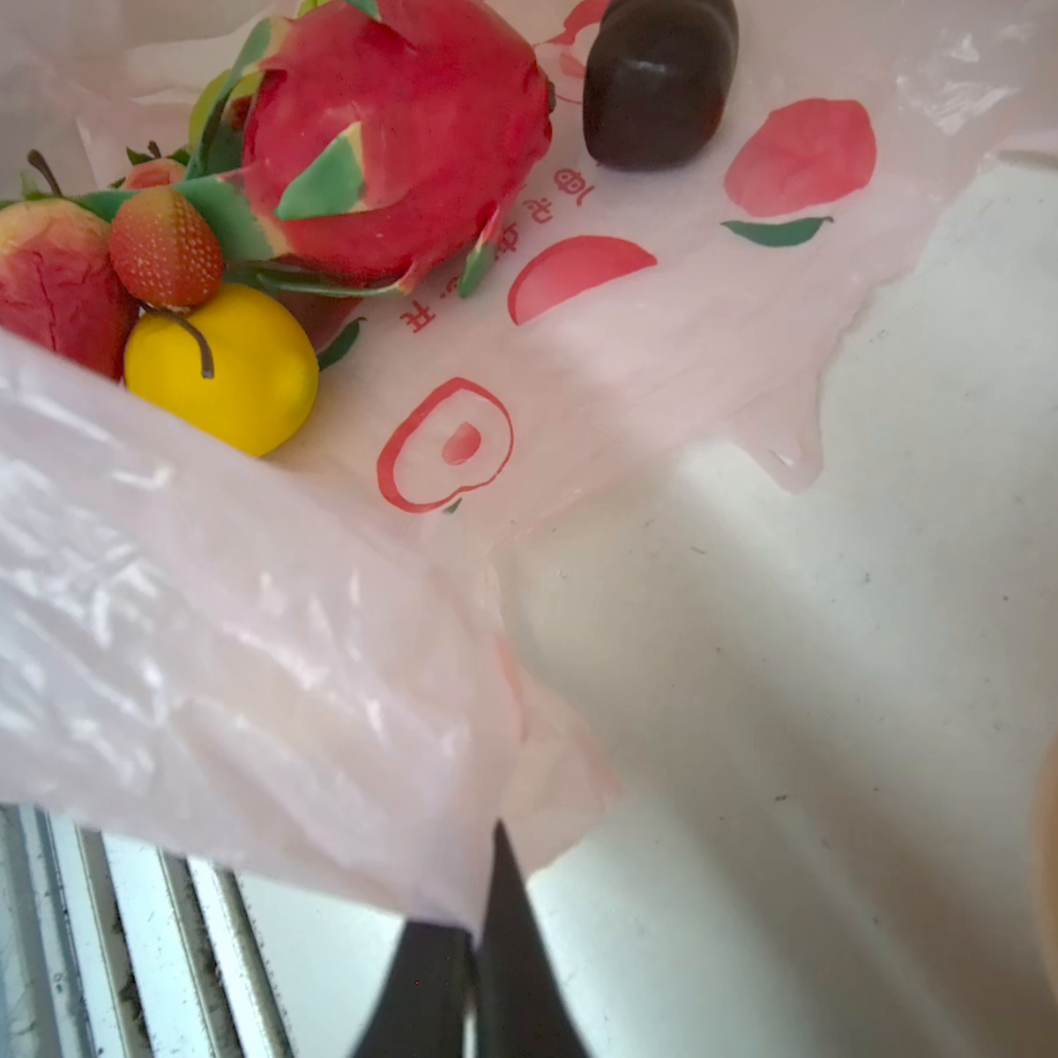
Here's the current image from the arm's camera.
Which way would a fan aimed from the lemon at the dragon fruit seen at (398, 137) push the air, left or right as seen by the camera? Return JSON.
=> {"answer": "right"}
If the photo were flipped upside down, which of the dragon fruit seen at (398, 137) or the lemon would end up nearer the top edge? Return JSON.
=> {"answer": "the lemon"}
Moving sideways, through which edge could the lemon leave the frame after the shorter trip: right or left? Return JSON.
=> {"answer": "left"}
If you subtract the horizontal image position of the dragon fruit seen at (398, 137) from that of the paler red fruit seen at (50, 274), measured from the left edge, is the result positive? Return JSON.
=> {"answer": "no"}
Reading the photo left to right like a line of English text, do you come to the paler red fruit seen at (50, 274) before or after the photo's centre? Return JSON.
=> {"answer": "before"}
